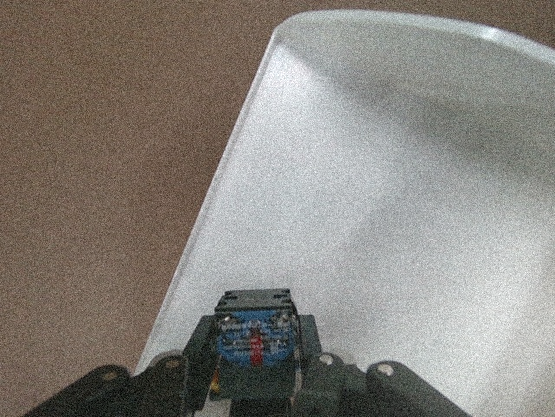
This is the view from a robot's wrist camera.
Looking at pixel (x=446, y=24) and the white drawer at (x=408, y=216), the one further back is the white drawer at (x=408, y=216).
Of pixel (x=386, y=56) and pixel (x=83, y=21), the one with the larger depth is pixel (x=83, y=21).
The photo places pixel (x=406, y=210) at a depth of 17.7 cm.
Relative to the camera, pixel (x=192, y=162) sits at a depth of 37.5 cm.
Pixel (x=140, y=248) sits 37.8 cm from the camera.
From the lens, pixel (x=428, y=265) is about 17.8 cm away.
